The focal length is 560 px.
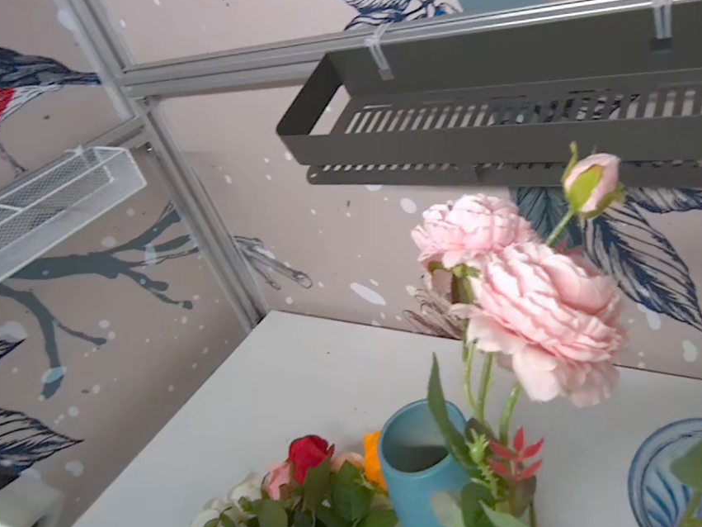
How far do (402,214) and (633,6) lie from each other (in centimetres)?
40.9

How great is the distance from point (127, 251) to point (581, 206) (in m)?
0.800

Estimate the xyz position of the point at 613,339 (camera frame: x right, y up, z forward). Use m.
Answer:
(0.106, -0.029, 0.207)

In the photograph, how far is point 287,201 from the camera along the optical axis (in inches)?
34.64

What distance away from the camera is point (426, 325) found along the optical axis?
85.3 cm

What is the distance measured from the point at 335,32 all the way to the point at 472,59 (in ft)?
0.563

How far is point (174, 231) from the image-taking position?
982 mm

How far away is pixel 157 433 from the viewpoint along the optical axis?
983mm

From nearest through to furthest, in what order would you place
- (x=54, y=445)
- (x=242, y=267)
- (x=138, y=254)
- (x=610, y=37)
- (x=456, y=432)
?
(x=456, y=432) → (x=610, y=37) → (x=54, y=445) → (x=138, y=254) → (x=242, y=267)

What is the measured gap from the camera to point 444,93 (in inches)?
21.68

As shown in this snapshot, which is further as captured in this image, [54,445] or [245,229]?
[245,229]

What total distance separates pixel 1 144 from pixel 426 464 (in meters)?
0.666

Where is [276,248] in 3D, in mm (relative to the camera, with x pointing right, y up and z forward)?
(-111, 24, 962)

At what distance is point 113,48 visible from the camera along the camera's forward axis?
2.846ft

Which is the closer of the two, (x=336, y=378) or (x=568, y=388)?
(x=568, y=388)

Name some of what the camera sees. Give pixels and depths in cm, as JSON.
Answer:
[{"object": "pink peony spray", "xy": [535, 320], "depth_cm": 20.8}]

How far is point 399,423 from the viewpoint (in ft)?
1.469

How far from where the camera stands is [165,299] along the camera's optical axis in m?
0.979
